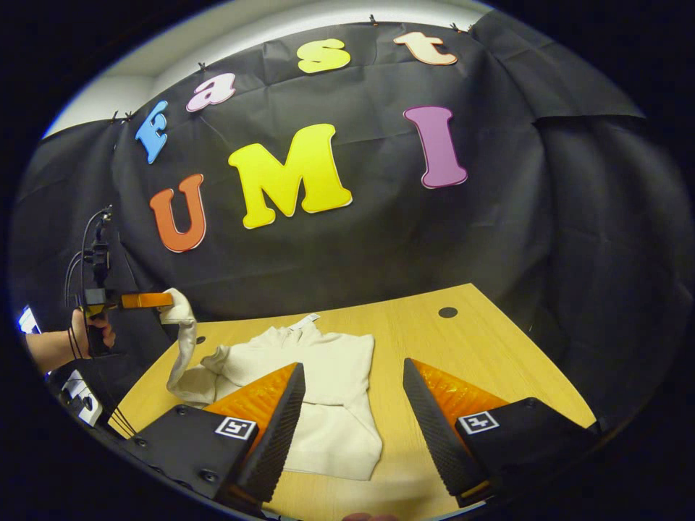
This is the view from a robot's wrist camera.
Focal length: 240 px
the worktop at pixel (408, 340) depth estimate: 21 inches
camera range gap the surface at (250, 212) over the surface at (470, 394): 24 inches
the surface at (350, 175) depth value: 25 inches
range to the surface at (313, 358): 19 inches
